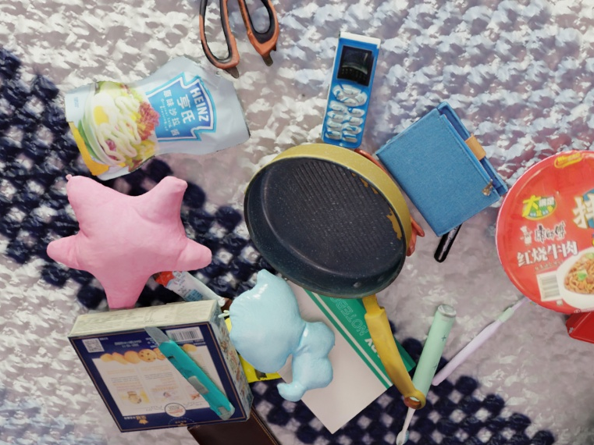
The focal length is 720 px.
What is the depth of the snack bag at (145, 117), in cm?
81.6
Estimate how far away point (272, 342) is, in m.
0.860
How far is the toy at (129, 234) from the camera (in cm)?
84.4
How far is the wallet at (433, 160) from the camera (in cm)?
85.0
